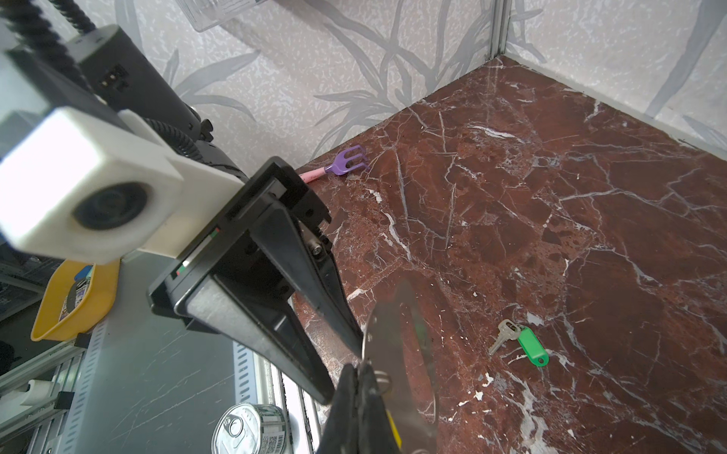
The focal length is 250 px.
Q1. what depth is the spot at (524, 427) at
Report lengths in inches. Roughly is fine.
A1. 12

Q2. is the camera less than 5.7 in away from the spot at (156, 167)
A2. yep

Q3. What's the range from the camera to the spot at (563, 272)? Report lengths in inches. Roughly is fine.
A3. 15

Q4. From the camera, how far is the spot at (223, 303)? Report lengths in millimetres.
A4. 120

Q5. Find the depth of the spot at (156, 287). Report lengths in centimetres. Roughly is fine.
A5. 13

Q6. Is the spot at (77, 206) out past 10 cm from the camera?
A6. nope

